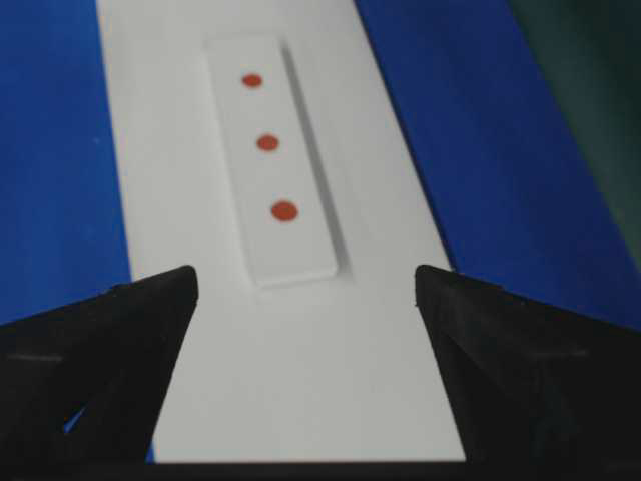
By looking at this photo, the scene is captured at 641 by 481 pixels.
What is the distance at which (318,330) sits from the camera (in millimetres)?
447

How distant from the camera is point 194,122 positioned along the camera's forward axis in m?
0.511

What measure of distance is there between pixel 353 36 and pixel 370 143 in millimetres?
115

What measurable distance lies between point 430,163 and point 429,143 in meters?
0.020

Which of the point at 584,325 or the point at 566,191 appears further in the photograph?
the point at 566,191

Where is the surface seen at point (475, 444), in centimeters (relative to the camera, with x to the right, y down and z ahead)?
(3.1, 3.8, 12.7)

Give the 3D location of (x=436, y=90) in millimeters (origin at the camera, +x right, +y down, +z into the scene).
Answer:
(103, -137, 558)

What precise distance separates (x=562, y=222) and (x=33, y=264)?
393mm

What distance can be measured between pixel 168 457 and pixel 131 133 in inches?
9.62

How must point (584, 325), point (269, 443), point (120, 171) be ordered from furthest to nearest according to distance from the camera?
point (120, 171)
point (269, 443)
point (584, 325)

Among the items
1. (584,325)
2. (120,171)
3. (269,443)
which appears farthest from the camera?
(120,171)

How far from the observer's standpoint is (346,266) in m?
0.472

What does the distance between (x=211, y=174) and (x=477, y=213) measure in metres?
0.207

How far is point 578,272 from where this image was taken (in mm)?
492

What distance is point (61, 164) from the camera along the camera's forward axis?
48.2 centimetres

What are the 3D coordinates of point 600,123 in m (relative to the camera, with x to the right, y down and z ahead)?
(0.243, -0.108, 0.557)

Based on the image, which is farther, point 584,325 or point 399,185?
point 399,185

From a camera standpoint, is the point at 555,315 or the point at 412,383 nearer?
the point at 555,315

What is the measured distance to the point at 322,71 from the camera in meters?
0.549

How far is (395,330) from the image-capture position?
0.453 m

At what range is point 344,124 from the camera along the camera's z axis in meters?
0.529

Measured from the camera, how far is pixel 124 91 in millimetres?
516

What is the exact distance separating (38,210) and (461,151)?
328 mm
